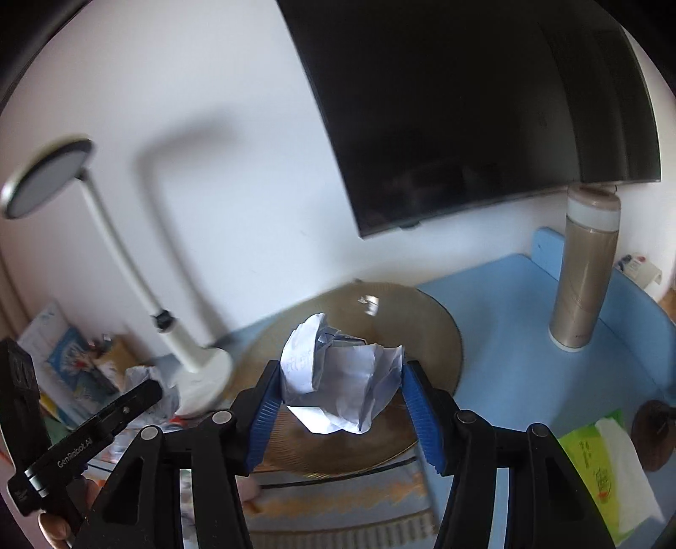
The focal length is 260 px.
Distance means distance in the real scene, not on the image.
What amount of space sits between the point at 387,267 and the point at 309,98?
279 mm

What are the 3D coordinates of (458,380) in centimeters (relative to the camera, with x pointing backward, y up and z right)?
(-20.3, -6.9, 10.0)

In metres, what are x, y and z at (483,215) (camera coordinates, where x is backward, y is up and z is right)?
(-0.359, 0.134, 0.225)

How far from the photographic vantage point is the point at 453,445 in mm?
65

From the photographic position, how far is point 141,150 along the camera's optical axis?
0.856ft

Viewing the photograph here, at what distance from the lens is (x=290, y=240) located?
374 mm

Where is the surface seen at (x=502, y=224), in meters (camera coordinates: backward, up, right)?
(-0.366, 0.125, 0.267)

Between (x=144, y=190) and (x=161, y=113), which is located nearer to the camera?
(x=161, y=113)

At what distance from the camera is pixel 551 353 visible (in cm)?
24.2

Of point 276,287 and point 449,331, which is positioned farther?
point 276,287

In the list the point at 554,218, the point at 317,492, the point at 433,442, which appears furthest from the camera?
the point at 554,218

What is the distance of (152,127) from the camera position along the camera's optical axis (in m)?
0.24

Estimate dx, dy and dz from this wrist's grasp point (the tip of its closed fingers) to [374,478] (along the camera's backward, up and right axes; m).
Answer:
(-0.079, -0.135, 0.030)

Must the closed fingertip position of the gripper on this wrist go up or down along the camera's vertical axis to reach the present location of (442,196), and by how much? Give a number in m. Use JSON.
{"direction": "up", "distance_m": 0.152}

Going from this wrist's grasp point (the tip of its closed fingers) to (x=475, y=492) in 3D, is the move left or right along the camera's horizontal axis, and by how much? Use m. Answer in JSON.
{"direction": "right", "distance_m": 0.030}

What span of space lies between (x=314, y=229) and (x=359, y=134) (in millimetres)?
166

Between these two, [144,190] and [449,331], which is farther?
[144,190]

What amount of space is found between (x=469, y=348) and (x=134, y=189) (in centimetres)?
54.7

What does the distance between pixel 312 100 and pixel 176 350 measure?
17.08 inches

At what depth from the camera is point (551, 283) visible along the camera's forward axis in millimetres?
329

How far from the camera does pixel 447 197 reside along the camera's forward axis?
0.26 meters

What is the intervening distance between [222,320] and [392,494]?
1.310 feet

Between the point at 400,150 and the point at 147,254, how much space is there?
1.393 feet

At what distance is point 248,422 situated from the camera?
0.240 feet

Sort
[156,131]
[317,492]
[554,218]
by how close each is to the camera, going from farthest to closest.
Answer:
[554,218], [156,131], [317,492]

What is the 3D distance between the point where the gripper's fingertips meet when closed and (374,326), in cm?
21.1

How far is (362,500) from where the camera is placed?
0.629 ft
